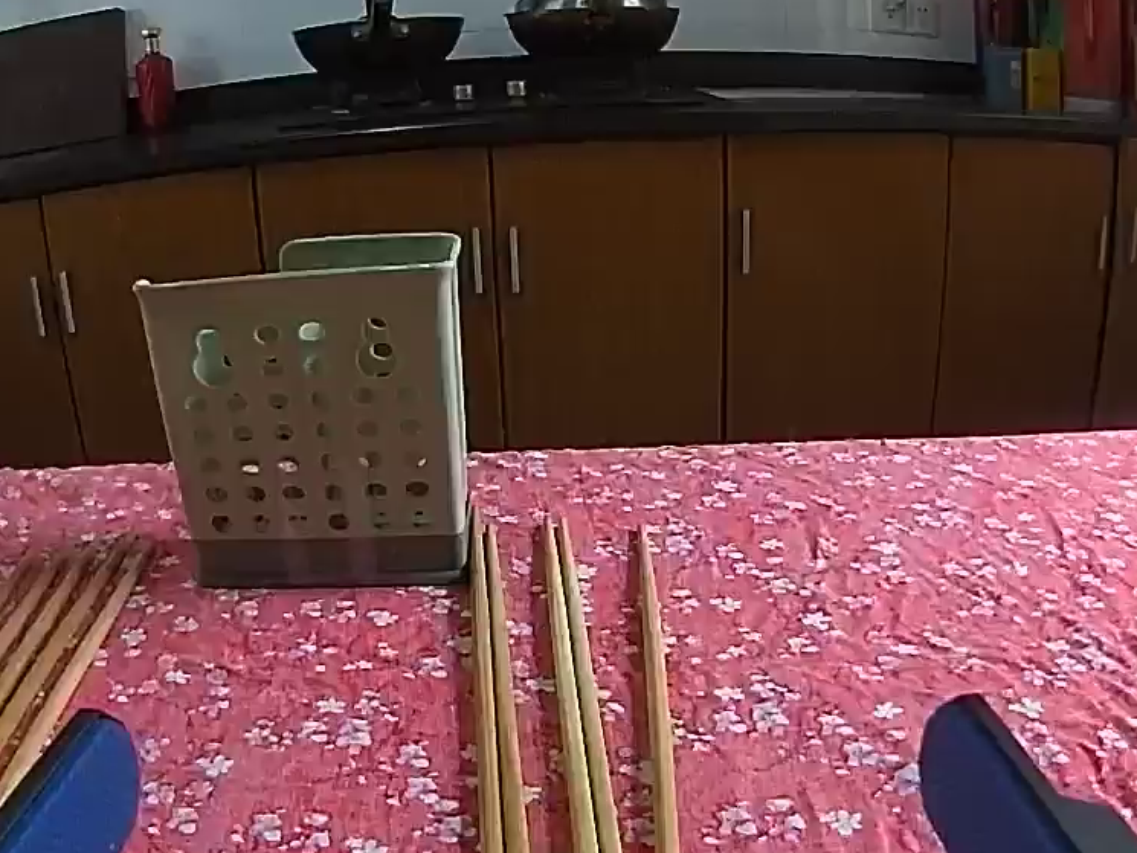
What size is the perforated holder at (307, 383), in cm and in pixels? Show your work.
Physical size ~ 15.6 cm
Edges: (296, 241), (308, 583)
Apparent size = sqrt((308 - 296)**2 + (583 - 241)**2) = 342 px
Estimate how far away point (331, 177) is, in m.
1.439
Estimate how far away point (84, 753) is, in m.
0.099
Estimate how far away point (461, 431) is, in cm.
40.4
